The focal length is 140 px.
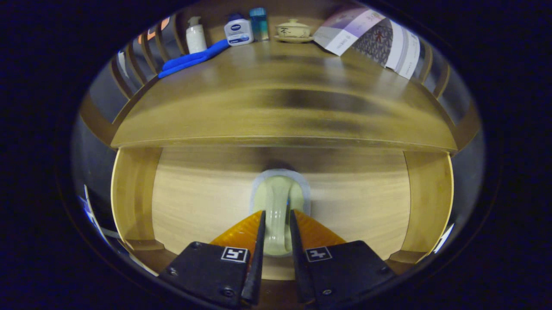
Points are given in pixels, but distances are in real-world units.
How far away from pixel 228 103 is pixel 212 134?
0.109 ft

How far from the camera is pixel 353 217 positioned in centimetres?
14.9

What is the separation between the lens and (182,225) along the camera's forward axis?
14.8cm

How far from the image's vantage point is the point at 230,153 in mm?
196

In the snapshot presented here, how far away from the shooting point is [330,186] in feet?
0.555

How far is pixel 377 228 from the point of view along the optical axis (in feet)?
0.448

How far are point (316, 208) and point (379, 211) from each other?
0.336ft

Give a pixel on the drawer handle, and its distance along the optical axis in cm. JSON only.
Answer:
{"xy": [278, 202], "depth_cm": 13.2}

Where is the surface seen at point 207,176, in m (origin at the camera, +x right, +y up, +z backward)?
(-0.107, -0.033, -0.184)

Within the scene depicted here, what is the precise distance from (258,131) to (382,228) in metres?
0.227

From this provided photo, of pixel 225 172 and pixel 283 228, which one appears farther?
pixel 225 172

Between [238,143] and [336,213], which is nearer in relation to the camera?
[238,143]

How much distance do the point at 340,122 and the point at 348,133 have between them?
10 mm

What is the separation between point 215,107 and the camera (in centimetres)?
9.6

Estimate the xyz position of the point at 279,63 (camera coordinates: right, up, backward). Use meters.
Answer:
(-0.001, 0.131, -0.131)

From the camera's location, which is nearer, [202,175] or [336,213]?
[336,213]

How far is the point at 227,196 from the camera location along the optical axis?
0.171 meters

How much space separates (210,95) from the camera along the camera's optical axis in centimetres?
10.5
